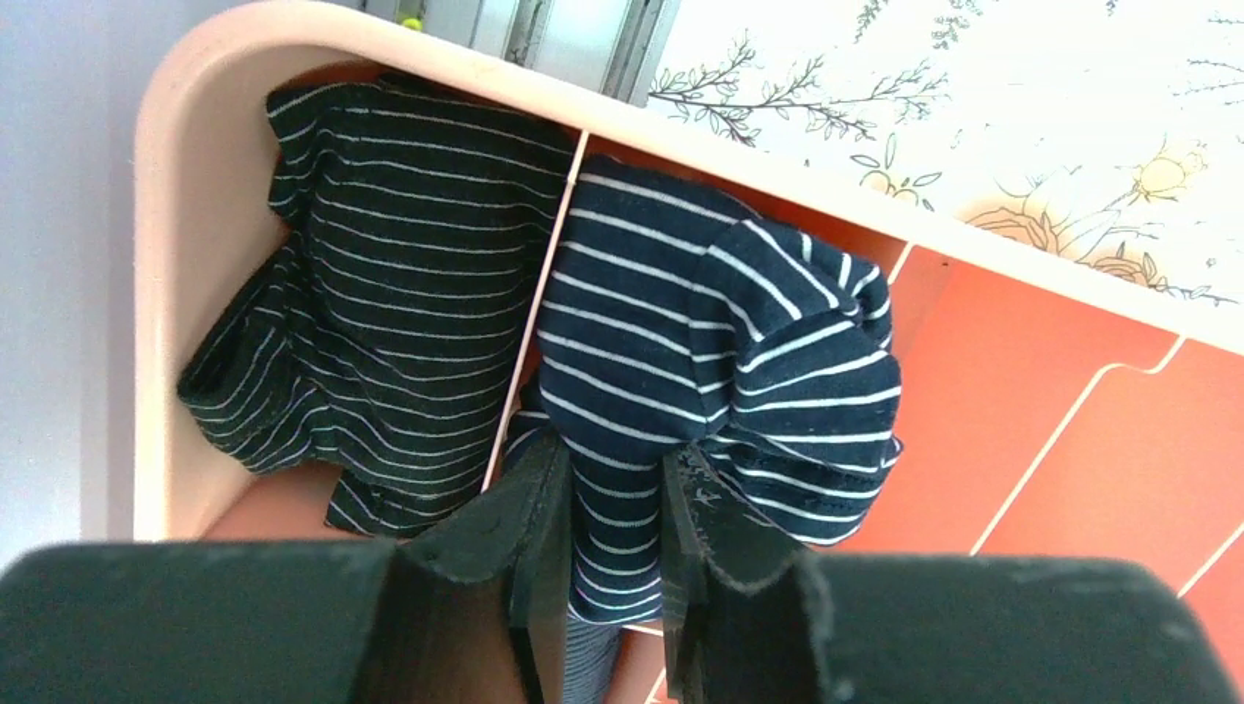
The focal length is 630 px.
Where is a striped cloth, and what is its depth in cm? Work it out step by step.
Location: (348, 373)
Opposite edges: (261, 266), (517, 347)
Size in pixels = sqrt((517 - 261)**2 + (347 - 266)**2) = 269 px
Actual size ~ 5.5 cm
Distance from the camera = focal length * actual size / size in pixels = 630 * 5.5 / 269 = 12.9 cm
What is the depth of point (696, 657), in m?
0.066
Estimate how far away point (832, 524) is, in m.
0.128
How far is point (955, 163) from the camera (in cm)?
17.8
